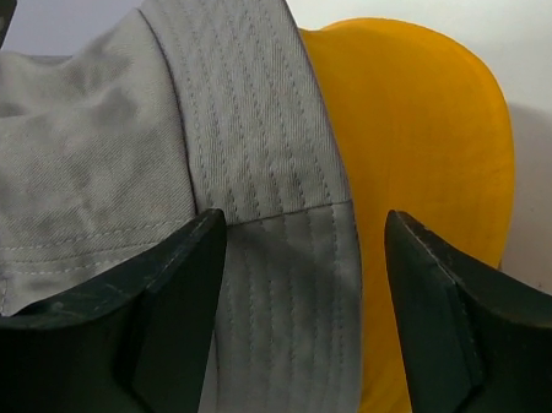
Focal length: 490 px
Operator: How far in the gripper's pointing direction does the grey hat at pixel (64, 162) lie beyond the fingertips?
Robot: It's 0.6 inches.
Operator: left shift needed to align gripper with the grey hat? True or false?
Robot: True.
